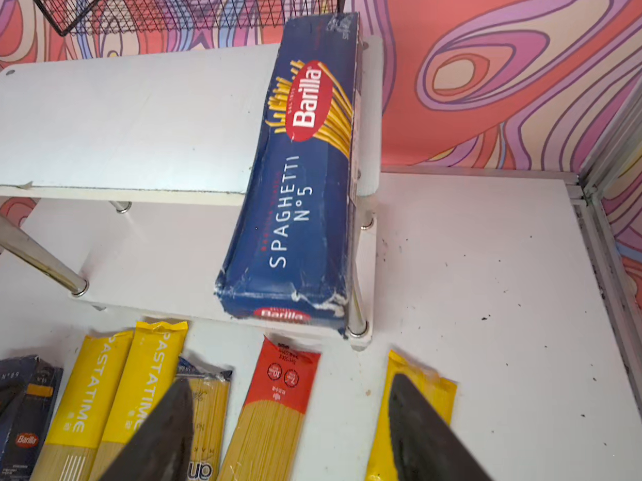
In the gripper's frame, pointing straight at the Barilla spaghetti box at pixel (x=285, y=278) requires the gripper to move down.
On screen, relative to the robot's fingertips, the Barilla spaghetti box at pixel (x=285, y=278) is higher.
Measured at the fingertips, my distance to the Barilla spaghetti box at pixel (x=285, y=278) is 77 mm.
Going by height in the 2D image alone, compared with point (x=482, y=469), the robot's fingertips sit higher.
